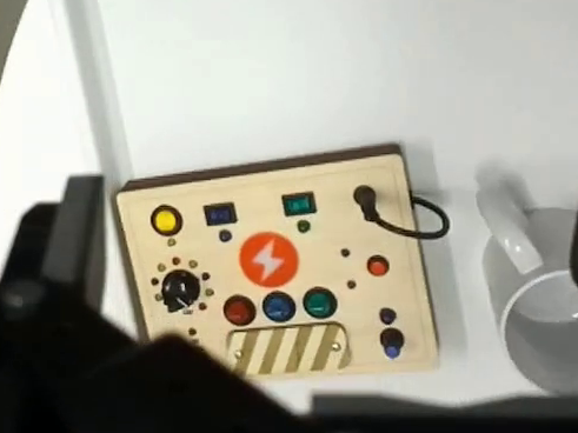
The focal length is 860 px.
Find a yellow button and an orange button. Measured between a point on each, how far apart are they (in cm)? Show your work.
Yellow button: pixel (165, 215), depth ≈ 60.2 cm
Orange button: pixel (270, 254), depth ≈ 58.9 cm
Offset across the image ≈ 7.6 cm
Depth offset = 60.2 - 58.9 = 1.3 cm
Straight-line distance = √(offset across the image² + depth offset²) = √(7.6² + 1.3²) = 7.7 cm
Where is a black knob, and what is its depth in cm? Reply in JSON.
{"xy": [180, 284], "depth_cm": 61.1}
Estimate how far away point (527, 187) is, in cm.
56.1
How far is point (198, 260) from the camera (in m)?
0.605
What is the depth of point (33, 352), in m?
0.104
